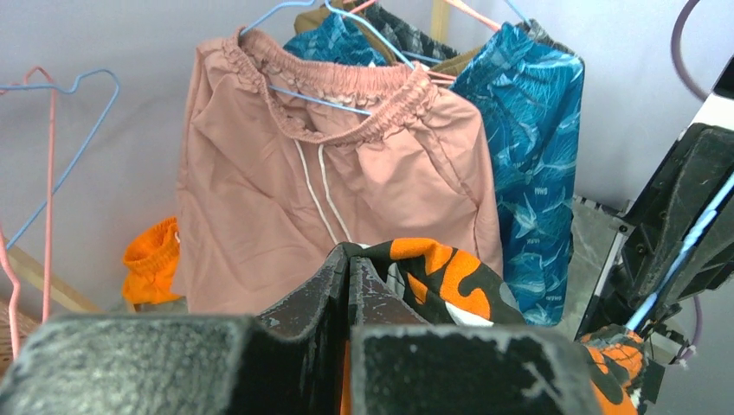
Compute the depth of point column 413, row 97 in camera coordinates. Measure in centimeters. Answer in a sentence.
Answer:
I'd estimate 41.8 cm.
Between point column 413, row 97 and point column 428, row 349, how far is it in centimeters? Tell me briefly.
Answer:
Best guess: 41.2 cm.
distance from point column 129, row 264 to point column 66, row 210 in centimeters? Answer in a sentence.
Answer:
That's roughly 12.8 cm.
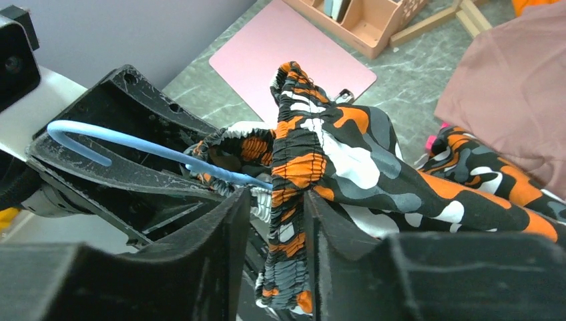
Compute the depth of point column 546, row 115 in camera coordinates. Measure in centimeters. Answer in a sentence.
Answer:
I'd estimate 40.6 cm.
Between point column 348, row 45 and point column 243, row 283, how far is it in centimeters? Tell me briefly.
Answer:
Best guess: 50.0 cm.
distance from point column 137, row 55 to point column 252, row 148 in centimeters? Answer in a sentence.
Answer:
That's roughly 55.6 cm.
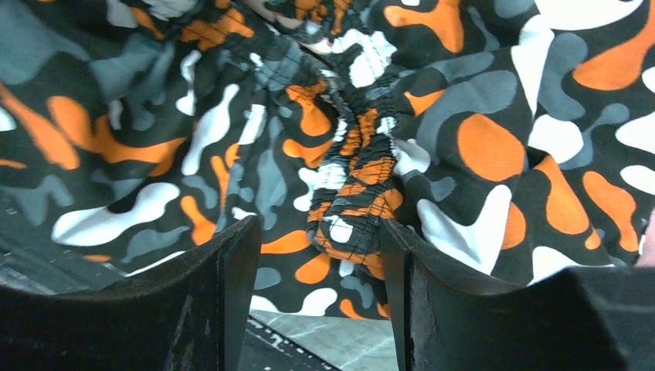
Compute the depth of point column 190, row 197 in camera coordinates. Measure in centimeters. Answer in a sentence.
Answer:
I'd estimate 20.3 cm.
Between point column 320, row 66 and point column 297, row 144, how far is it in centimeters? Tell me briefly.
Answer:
Best guess: 5.0 cm.
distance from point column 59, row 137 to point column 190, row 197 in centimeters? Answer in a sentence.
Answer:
That's roughly 7.8 cm.
